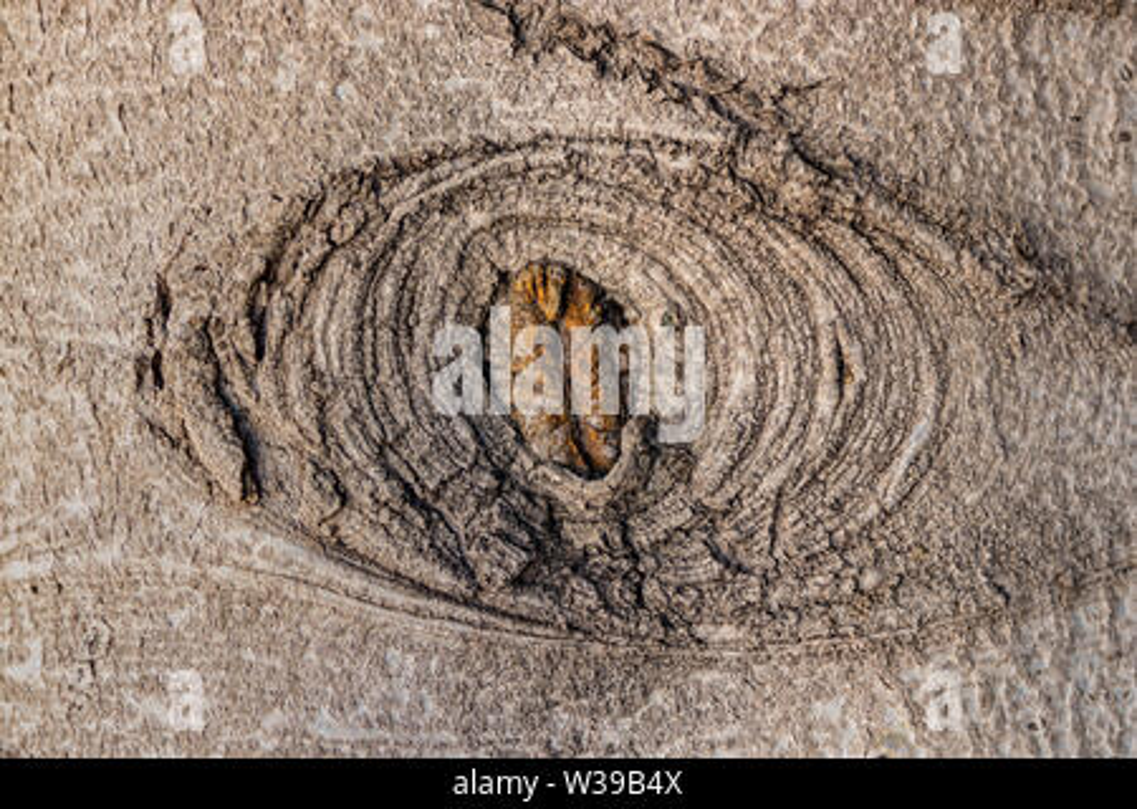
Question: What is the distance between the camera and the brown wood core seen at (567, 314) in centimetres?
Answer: 24.8 centimetres

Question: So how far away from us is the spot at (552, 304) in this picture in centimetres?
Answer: 24.7 centimetres

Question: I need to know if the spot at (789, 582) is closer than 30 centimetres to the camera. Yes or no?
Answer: yes

